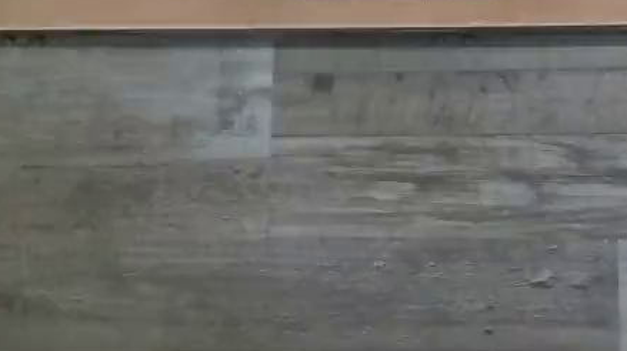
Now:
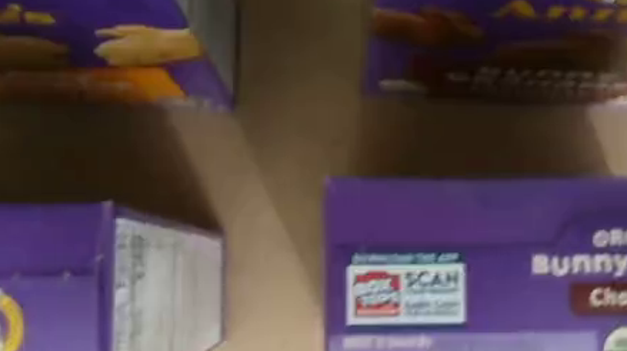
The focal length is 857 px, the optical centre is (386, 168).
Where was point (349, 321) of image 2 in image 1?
out of view
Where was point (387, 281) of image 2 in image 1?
out of view
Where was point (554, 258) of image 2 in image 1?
out of view
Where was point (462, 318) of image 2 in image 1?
out of view
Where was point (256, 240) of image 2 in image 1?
out of view
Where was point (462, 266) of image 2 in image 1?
out of view
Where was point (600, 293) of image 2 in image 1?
out of view
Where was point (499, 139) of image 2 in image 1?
out of view
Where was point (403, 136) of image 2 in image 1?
out of view
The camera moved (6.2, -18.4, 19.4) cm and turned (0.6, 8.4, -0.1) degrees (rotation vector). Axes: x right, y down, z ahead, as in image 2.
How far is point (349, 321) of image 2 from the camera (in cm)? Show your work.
Match in image 1: out of view, so can't triangulate
Depth ~ 17.9 cm
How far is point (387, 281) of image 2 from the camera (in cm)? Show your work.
Match in image 1: out of view, so can't triangulate
Depth ~ 18.1 cm
